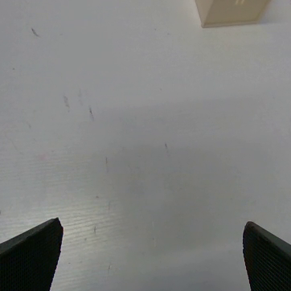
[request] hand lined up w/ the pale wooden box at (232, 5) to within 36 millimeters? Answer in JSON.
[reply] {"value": false}
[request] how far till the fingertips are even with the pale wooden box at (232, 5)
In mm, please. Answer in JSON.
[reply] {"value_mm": 298}
